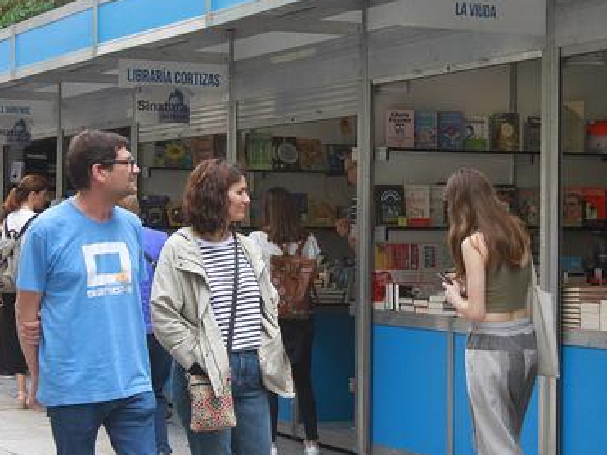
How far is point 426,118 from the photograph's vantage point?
966 cm

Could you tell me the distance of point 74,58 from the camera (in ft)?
36.6

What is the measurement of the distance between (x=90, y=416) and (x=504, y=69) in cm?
516

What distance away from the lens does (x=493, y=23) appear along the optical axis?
24.2ft

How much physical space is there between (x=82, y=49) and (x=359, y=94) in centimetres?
278

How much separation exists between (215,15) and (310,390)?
2429 mm

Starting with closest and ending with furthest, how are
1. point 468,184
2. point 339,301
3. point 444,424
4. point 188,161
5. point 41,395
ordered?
point 41,395 < point 468,184 < point 444,424 < point 339,301 < point 188,161

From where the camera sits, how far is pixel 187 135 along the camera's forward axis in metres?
12.0

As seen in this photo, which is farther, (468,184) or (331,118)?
(331,118)

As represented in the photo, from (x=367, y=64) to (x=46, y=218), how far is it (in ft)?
13.4

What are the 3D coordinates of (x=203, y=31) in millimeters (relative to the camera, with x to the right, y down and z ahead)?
(-627, -1230, 9331)

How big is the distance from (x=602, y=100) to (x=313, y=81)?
1.93 metres

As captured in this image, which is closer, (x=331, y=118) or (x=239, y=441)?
(x=239, y=441)

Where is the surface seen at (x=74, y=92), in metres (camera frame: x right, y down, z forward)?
(-2.21, -1.30, 14.38)

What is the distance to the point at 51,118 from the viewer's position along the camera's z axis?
15.1 meters

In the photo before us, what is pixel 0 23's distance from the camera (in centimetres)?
2569

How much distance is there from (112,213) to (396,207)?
4.11 m

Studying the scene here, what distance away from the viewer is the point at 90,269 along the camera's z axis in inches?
211

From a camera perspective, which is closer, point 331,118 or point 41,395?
point 41,395

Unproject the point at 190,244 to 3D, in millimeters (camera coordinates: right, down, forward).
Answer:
(-434, 66, 5697)

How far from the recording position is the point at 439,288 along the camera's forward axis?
29.8 ft

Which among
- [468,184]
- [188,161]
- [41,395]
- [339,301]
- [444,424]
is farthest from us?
[188,161]

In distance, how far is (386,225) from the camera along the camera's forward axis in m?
9.38
